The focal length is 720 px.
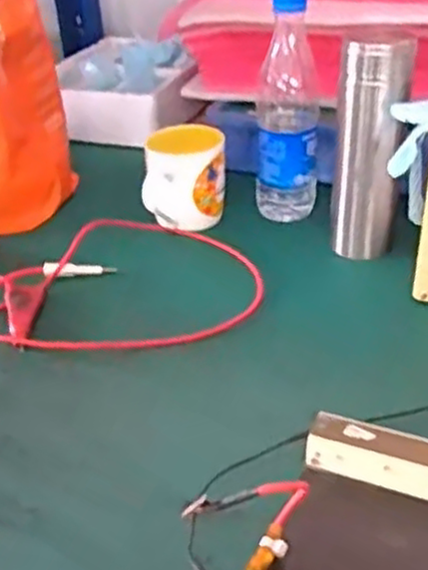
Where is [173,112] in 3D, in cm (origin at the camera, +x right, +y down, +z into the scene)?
(-5.4, -22.3, 94.6)

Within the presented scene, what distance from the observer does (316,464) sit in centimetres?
48.1

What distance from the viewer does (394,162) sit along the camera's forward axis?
24.05 inches

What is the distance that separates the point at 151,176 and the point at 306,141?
0.16 metres

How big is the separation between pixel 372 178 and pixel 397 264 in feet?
0.31

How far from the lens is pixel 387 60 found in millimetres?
625

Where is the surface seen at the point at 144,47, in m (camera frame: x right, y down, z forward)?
(-0.100, -0.335, 1.036)

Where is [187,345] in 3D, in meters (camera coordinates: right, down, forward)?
(-0.023, 0.052, 0.613)

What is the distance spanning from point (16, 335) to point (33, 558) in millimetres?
229

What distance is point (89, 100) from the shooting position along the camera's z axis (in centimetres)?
93.3

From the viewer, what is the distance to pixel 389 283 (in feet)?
2.29

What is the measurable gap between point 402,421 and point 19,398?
0.967ft

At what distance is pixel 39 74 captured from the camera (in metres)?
0.77

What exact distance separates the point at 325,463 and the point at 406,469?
0.05 m

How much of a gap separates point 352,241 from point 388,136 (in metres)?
0.11

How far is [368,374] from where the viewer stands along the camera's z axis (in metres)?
0.58

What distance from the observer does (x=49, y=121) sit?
2.676ft

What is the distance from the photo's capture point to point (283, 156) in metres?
0.74

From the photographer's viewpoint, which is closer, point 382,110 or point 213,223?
point 382,110
